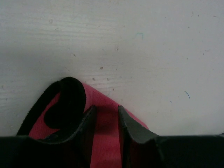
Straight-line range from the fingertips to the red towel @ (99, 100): 11 mm.
